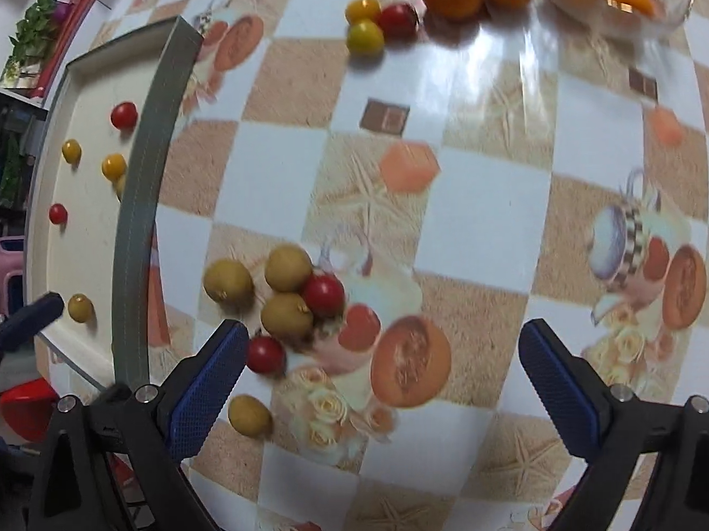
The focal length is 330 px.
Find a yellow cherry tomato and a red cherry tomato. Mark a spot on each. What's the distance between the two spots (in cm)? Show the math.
Yellow cherry tomato: pixel (362, 9), depth ≈ 16.8 cm
Red cherry tomato: pixel (323, 291), depth ≈ 15.8 cm
Difference across the image ≈ 16.4 cm
Depth difference = 16.8 - 15.8 = 1.0 cm
Total distance = √(difference across the image² + depth difference²) = √(16.4² + 1.0²) = 16.4 cm
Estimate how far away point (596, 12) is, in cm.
13.0
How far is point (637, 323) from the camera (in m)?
0.143
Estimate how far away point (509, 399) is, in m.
0.152
